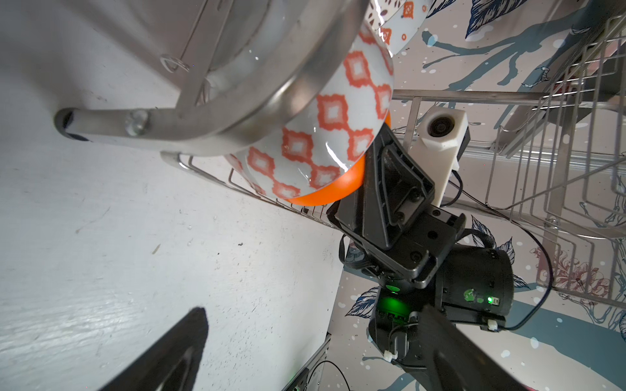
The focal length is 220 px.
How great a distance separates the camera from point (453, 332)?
7.5 cm

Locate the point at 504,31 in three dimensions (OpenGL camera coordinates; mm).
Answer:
(362, 280, -413)

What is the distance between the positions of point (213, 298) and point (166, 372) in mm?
195

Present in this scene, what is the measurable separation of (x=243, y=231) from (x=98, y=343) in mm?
141

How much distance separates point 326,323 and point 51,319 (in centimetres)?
70.3

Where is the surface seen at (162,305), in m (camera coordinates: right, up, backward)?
(-0.129, -0.093, -0.191)

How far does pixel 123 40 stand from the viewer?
0.133 meters

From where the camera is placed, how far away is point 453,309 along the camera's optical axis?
0.223 metres

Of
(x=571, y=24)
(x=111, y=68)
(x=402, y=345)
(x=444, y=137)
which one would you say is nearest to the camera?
(x=111, y=68)

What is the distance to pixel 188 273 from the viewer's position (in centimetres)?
20.8

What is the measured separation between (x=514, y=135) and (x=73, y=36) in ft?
2.925

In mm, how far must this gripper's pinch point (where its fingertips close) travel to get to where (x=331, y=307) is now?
712

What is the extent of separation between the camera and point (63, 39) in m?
0.113

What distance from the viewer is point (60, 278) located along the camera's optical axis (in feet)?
0.424

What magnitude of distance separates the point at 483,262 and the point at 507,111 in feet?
1.938

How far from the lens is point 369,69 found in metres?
0.099

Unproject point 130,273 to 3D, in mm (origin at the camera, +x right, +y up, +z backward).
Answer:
(-134, -58, -163)

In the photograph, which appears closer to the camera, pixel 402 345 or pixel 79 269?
pixel 79 269

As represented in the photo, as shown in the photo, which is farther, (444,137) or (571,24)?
(571,24)

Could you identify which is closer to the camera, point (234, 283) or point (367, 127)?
point (367, 127)

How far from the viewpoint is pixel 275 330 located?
39.5 cm

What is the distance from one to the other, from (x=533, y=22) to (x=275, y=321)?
67.0 cm

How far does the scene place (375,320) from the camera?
256 mm

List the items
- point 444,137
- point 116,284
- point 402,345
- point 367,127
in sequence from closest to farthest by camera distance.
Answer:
1. point 367,127
2. point 116,284
3. point 444,137
4. point 402,345

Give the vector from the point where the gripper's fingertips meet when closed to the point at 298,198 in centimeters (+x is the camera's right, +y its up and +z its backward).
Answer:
(-0.7, 4.7, -3.3)

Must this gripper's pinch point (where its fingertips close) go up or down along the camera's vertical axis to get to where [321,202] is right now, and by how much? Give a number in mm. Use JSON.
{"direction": "up", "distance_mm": 44}

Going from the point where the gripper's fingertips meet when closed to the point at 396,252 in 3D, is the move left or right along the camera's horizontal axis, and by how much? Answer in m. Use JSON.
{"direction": "right", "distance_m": 0.061}
